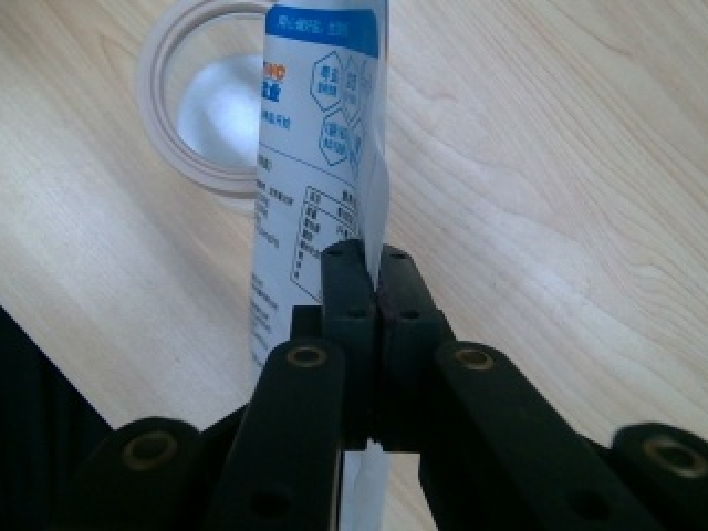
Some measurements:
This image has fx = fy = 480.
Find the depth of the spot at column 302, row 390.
Maybe 6.6 centimeters.

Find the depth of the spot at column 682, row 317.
Maybe 29.4 centimeters.

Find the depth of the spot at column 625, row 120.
Maybe 28.9 centimeters.

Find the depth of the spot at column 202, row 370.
Maybe 26.3 centimeters.

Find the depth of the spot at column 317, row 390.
Maybe 6.6 centimeters.

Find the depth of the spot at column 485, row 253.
Maybe 28.1 centimeters.

